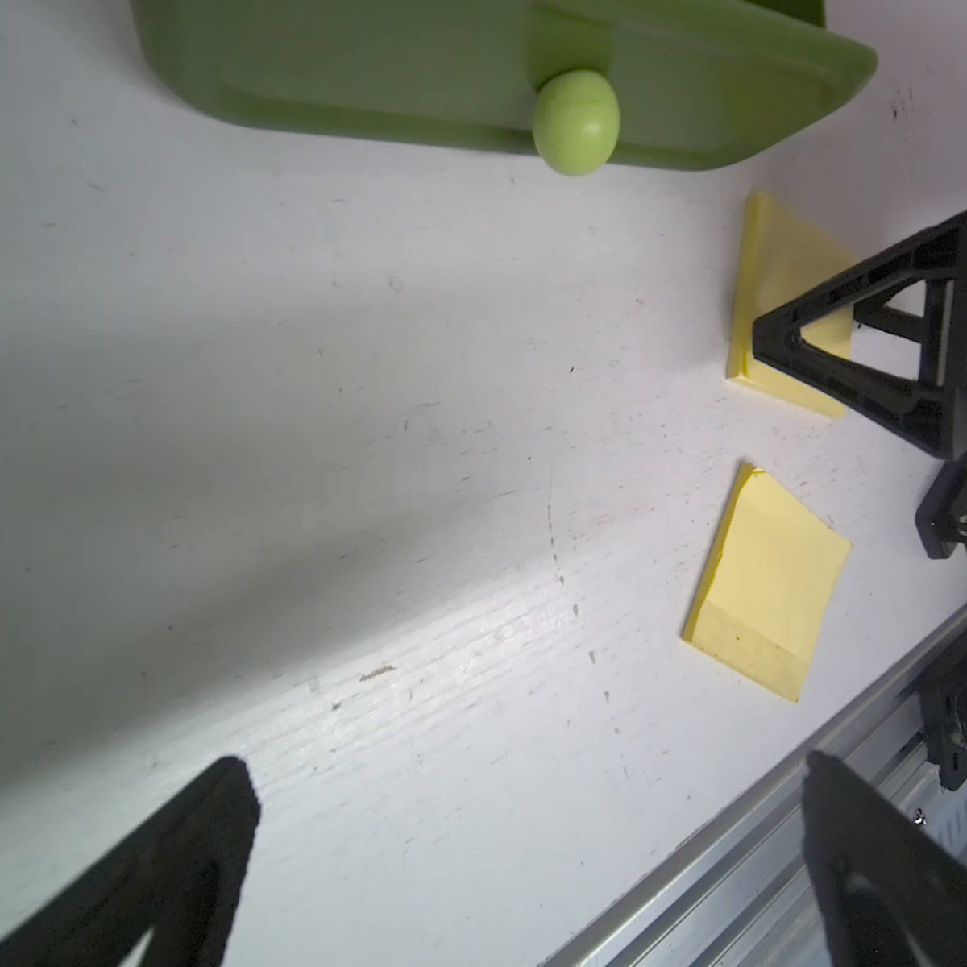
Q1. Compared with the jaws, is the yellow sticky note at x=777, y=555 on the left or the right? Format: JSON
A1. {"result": "right"}

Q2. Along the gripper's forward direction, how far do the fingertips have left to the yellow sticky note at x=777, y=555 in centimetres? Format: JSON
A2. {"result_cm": 14.2}

